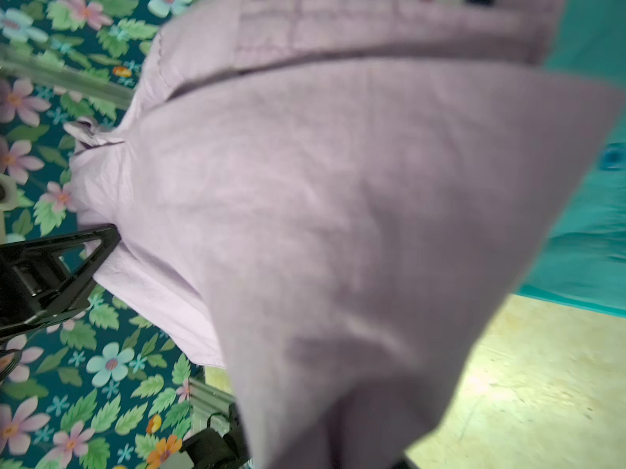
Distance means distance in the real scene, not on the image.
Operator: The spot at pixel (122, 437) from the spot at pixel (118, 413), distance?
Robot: 2.3 inches
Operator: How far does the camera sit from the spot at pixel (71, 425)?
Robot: 24.4 inches
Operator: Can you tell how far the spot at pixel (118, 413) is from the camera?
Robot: 27.0 inches
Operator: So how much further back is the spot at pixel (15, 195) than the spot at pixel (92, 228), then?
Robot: 12.8 inches
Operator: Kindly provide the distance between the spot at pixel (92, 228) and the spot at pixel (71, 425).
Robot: 25.2 inches
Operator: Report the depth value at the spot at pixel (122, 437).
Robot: 27.2 inches
